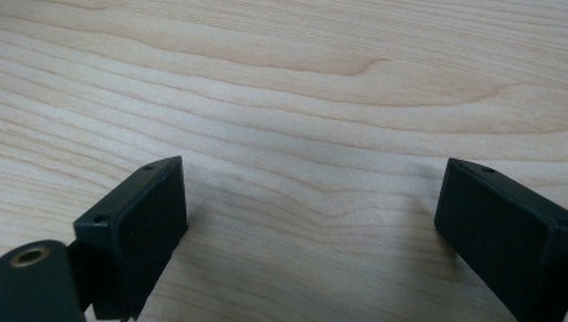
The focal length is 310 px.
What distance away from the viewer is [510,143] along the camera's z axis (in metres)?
0.115

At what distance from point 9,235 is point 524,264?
0.465ft

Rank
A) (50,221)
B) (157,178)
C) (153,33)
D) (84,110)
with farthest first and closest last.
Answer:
(153,33), (84,110), (50,221), (157,178)

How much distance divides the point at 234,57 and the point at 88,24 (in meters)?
0.074

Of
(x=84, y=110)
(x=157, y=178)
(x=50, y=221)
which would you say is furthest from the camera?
(x=84, y=110)

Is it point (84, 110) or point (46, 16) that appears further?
point (46, 16)

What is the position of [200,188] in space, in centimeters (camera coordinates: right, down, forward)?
(-2.9, 1.0, 10.6)

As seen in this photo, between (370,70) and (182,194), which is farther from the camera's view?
(370,70)

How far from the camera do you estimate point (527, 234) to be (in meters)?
0.062

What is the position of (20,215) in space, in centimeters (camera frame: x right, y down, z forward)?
(-8.8, 1.8, 10.1)

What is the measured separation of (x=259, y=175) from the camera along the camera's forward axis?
10.8cm

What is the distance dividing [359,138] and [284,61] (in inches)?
1.88

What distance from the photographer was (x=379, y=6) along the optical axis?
150mm

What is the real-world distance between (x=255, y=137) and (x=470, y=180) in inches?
2.76

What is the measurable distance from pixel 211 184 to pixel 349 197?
0.155ft

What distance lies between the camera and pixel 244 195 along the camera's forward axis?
0.105 meters

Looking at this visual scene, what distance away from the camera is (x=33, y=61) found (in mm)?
133

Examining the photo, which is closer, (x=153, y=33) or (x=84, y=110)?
(x=84, y=110)

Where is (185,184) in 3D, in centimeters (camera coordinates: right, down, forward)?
(-3.4, 0.8, 10.7)

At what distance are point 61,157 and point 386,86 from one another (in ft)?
0.418

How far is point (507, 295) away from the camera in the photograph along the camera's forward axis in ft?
0.219

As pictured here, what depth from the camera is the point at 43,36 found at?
0.461 ft

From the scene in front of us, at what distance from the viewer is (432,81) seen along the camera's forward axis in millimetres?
128
